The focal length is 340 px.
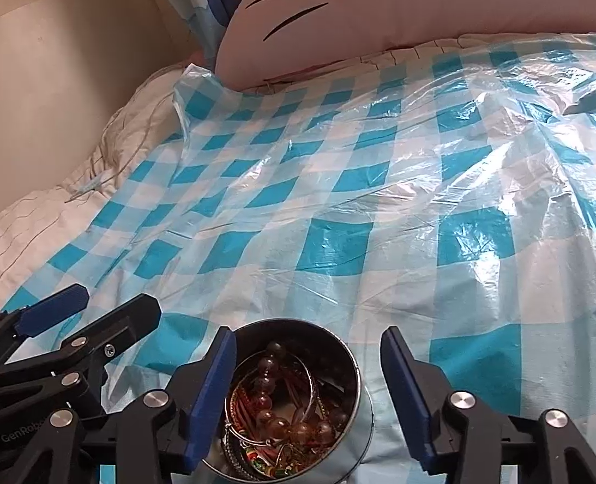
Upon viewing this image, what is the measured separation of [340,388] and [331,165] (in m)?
0.283

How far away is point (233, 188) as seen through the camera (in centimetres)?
45.3

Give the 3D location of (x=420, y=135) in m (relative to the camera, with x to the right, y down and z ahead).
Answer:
(0.145, -0.128, 0.369)

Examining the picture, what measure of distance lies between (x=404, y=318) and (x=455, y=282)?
40mm

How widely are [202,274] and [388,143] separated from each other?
0.864ft

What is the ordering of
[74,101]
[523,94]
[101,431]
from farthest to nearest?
1. [74,101]
2. [523,94]
3. [101,431]

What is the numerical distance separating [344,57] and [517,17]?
416mm

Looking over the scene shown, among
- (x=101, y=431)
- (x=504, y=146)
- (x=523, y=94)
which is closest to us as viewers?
(x=101, y=431)

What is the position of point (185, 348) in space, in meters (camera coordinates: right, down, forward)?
(-0.087, 0.081, 0.239)

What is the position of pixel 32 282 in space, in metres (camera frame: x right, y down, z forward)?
(-0.371, 0.053, 0.359)

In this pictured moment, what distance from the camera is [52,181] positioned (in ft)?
2.274

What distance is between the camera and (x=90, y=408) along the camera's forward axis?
0.296ft

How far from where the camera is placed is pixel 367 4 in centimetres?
59.2

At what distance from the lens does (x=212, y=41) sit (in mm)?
775

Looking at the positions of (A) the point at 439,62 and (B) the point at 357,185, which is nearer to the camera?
(B) the point at 357,185

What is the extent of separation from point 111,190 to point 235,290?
48.0cm

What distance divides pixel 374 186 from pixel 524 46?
1.518ft

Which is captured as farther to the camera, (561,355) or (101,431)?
(561,355)

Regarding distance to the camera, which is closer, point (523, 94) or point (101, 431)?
point (101, 431)

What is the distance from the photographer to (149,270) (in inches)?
14.33

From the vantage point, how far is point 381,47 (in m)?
0.659

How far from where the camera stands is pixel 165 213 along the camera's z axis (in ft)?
1.598

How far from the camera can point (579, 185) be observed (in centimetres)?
19.2
